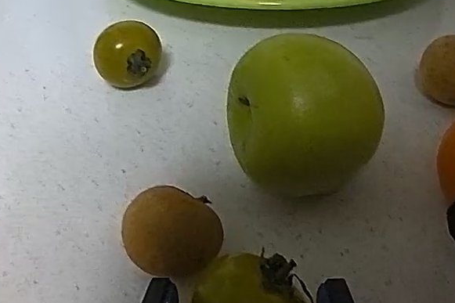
Q1. If the camera turned away from the small green fruit seen at 128,53 by mistake, from which edge of the view would the small green fruit seen at 128,53 leave, left or right? Answer in JSON.
A1. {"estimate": "left"}

Q2. Is it true that the small green fruit seen at 128,53 is anywhere but the left half of the image? Answer in JSON.
A2. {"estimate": "no"}

